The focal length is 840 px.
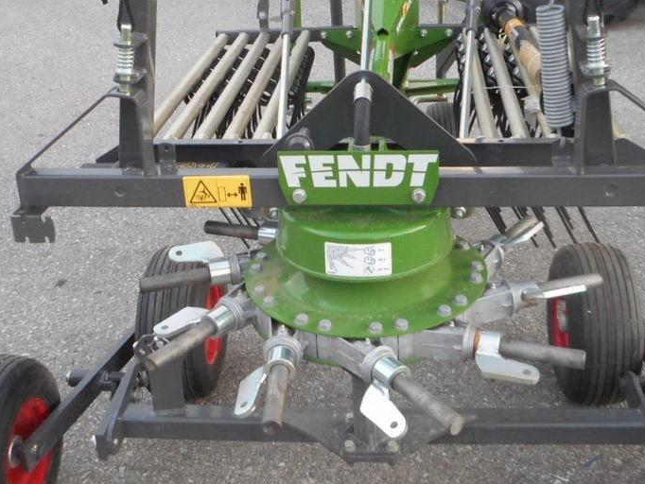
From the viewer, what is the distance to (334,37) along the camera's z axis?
2827mm

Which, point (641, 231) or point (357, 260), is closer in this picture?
point (357, 260)

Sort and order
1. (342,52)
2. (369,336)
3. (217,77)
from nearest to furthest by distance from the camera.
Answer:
(369,336)
(217,77)
(342,52)

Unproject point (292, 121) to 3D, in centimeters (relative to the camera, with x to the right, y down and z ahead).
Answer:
(-10, -40, 279)

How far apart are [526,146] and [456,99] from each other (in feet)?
3.95

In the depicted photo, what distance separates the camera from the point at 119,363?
81.1 inches

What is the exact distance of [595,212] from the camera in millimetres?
3201

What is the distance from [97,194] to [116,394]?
498 millimetres

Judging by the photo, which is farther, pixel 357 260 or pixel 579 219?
pixel 579 219

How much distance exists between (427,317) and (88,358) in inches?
49.5

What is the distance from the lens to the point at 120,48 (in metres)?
1.52

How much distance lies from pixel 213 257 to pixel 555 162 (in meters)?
0.75

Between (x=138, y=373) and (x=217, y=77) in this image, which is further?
(x=217, y=77)

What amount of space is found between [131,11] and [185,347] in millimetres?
631

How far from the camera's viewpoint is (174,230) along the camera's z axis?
3248 mm

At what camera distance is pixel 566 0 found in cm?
155

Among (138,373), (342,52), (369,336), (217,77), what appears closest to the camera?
(369,336)

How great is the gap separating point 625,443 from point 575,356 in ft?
0.85

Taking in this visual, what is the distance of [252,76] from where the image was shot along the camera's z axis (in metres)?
2.56

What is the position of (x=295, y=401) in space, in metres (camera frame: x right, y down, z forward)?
(-0.07, 0.42, 2.31)

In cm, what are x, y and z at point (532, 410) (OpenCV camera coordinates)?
(42, 34, 173)

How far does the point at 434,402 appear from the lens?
145 centimetres

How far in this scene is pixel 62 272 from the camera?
299cm
